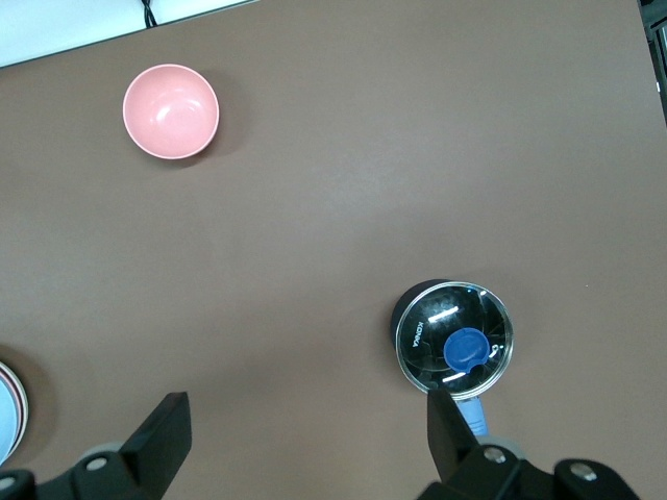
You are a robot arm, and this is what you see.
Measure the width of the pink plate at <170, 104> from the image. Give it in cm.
13.8 cm
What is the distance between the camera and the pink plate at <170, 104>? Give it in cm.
62.5 cm
